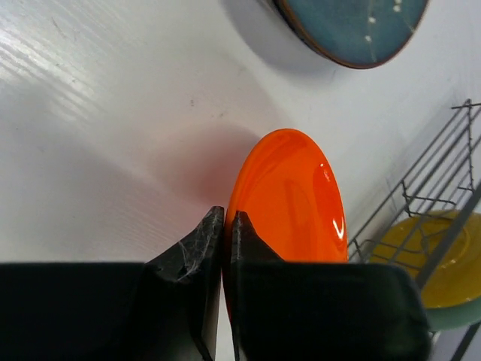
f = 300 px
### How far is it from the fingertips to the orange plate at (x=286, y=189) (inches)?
2.7

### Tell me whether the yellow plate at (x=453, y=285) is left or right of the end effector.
right

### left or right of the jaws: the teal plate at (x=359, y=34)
right

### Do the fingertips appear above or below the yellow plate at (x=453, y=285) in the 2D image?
Above

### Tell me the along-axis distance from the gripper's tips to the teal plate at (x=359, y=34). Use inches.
6.4

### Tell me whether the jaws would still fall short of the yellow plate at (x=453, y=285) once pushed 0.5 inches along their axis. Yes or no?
Yes

